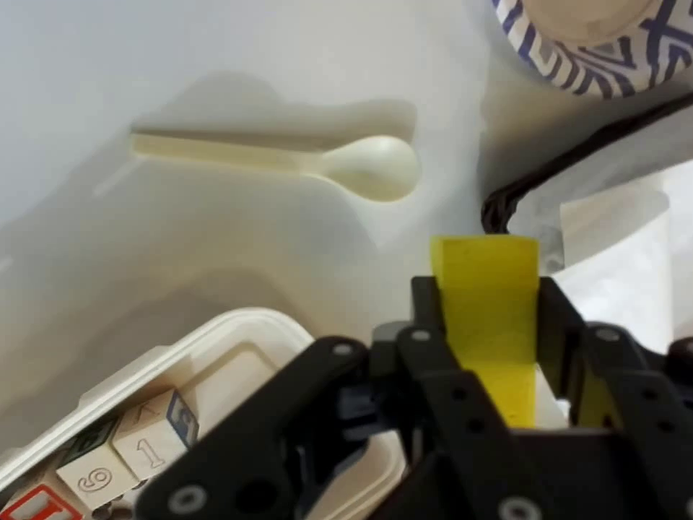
- Can you tell me whether pixel (x=160, y=127) or pixel (x=566, y=471) is closer to the camera?
(A) pixel (x=566, y=471)
(B) pixel (x=160, y=127)
- (A) pixel (x=566, y=471)
- Can you tell me whether pixel (x=187, y=112) or pixel (x=688, y=76) is closer to the camera?
(A) pixel (x=187, y=112)
(B) pixel (x=688, y=76)
- (A) pixel (x=187, y=112)
- Can you tell me whether pixel (x=167, y=485) or pixel (x=102, y=244) is closer to the camera?
(A) pixel (x=102, y=244)
(B) pixel (x=167, y=485)
- (B) pixel (x=167, y=485)
